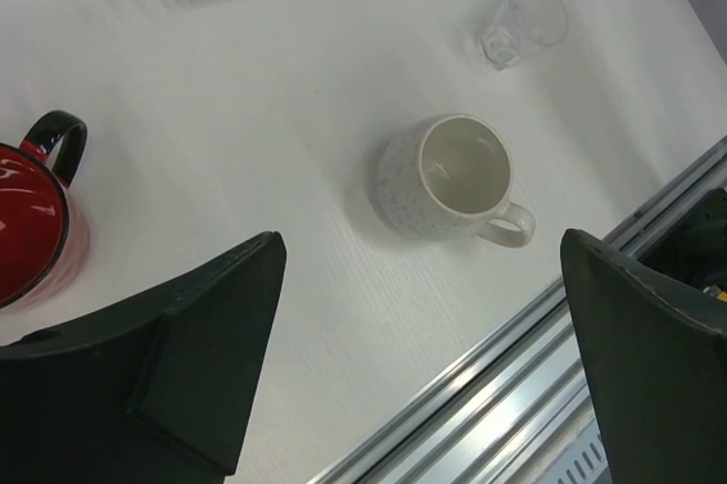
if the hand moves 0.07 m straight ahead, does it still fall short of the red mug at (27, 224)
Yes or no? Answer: Yes
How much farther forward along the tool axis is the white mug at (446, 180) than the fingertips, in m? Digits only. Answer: 0.185
